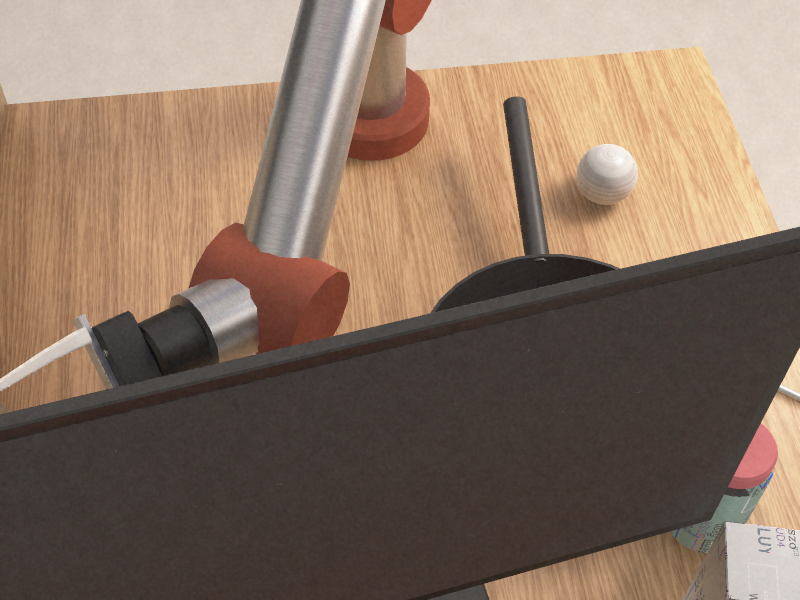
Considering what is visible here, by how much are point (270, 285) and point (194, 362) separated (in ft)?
0.262

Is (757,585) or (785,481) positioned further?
(785,481)

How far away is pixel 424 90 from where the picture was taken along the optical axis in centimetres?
115.9

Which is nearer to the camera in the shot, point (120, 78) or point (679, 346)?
point (679, 346)

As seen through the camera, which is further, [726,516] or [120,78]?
[120,78]

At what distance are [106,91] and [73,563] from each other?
176.4 cm

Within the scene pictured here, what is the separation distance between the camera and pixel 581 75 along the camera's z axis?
4.021 ft

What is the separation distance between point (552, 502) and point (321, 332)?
27.9cm

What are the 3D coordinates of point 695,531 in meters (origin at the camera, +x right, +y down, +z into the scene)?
(0.221, 0.173, 0.884)

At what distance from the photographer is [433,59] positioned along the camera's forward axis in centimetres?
230.1

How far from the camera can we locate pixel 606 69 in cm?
123.1

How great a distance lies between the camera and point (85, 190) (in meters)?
1.121

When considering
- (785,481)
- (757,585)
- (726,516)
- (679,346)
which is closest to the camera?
(679,346)

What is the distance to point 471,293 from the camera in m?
1.014

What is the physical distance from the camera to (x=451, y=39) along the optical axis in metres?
2.336

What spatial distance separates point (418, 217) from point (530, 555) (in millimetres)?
422

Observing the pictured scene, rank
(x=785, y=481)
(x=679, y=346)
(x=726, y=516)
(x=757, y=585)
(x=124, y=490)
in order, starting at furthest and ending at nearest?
(x=785, y=481)
(x=726, y=516)
(x=757, y=585)
(x=679, y=346)
(x=124, y=490)

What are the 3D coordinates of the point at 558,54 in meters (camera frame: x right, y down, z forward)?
(0.311, -0.481, 2.315)

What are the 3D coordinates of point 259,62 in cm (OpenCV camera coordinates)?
(-27.2, -46.0, 228.8)

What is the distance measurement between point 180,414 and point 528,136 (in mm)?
635

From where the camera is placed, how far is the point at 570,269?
1.028 metres

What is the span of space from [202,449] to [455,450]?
0.467 feet

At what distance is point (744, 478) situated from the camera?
815 mm
